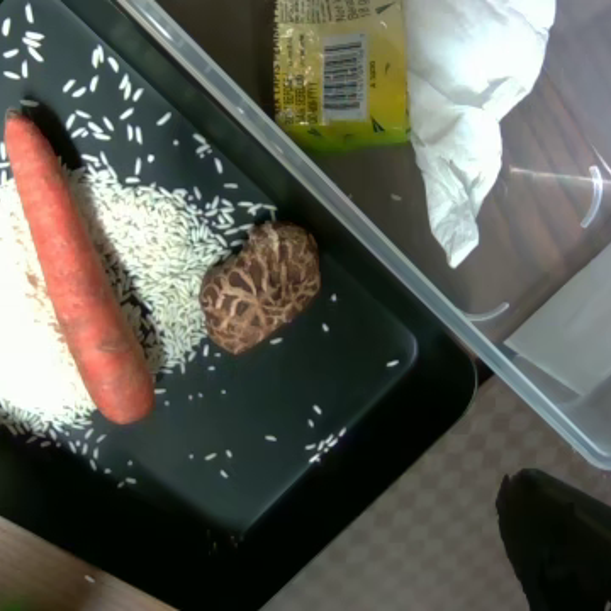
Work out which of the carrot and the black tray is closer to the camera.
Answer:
carrot
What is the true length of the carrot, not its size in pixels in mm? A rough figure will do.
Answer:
132
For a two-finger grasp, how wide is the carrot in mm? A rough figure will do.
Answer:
22
